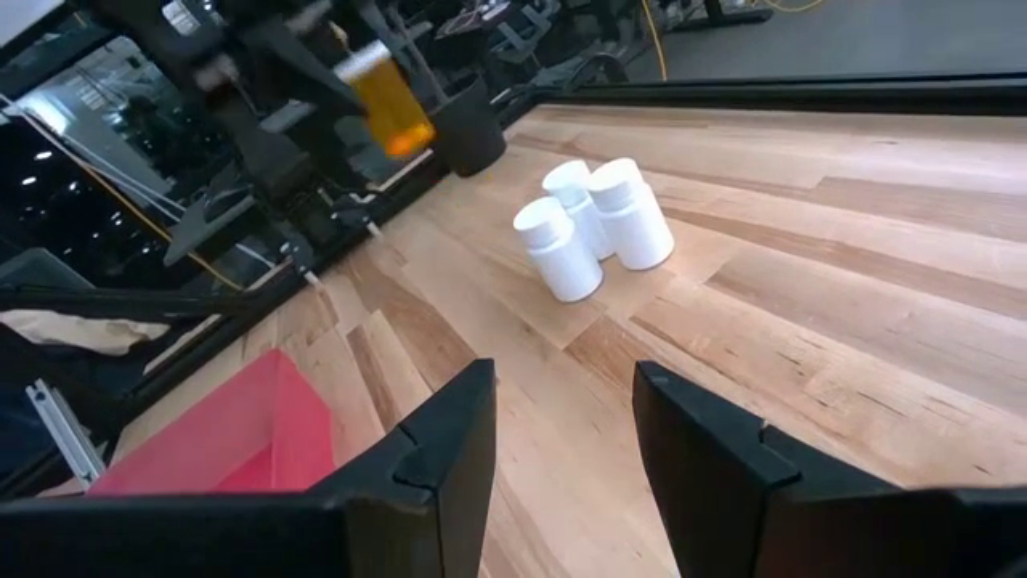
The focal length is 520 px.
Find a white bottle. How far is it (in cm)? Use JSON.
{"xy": [562, 256], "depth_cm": 36.5}
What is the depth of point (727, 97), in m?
0.480
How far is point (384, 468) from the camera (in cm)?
6.3
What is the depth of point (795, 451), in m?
0.066
